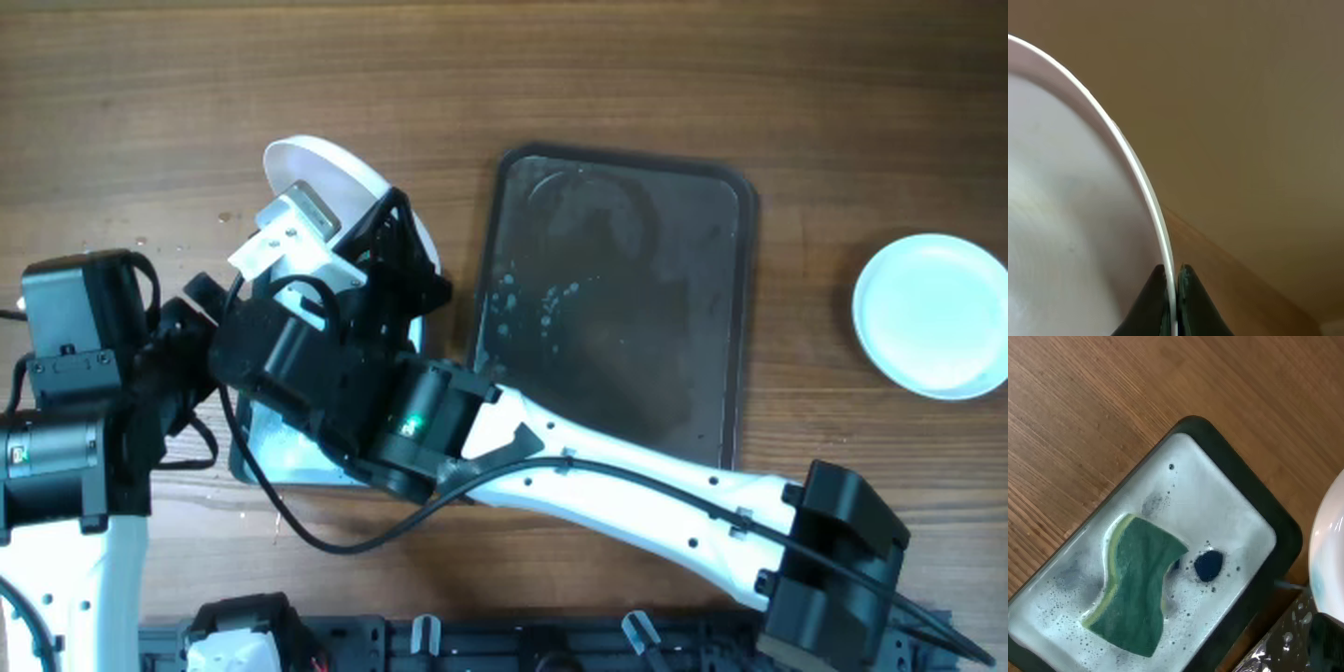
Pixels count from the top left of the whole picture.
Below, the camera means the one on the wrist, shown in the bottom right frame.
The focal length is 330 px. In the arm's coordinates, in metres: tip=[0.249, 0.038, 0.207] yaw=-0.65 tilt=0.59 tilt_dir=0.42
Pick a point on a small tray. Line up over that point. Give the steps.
Small tray: at (1227, 450)
Where the gripper would land: (1074, 564)
Gap right in the image ≈ 0.160 m
Gap up in the image ≈ 0.119 m
Image right, in the arm's axes = (cos(yaw), sin(yaw)) = (cos(-0.65), sin(-0.65)) = (0.796, -0.605)
Image up, in the arm's axes = (-sin(yaw), cos(yaw)) = (0.605, 0.796)
Move = gap right * image right + gap up * image up = 0.160 * (0.796, -0.605) + 0.119 * (0.605, 0.796) = (0.199, -0.002) m
New position = tip + move = (0.249, 0.038) + (0.199, -0.002) = (0.448, 0.036) m
Length of the move = sqrt(0.199^2 + (-0.002)^2) = 0.199 m
Lined up to begin with (within 0.02 m)? 0.199 >= 0.02, so no
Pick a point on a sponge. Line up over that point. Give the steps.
Sponge: at (1137, 585)
Where the gripper would land: (1074, 564)
Gap right in the image ≈ 0.053 m
Gap up in the image ≈ -0.018 m
Image right, in the arm's axes = (cos(yaw), sin(yaw)) = (cos(-0.65), sin(-0.65)) = (0.796, -0.605)
Image up, in the arm's axes = (-sin(yaw), cos(yaw)) = (0.605, 0.796)
Move = gap right * image right + gap up * image up = 0.053 * (0.796, -0.605) + (-0.018) * (0.605, 0.796) = (0.031, -0.046) m
New position = tip + move = (0.249, 0.038) + (0.031, -0.046) = (0.280, -0.008) m
Length of the move = sqrt(0.031^2 + (-0.046)^2) = 0.055 m
Lined up to begin with (within 0.02 m)? 0.055 >= 0.02, so no
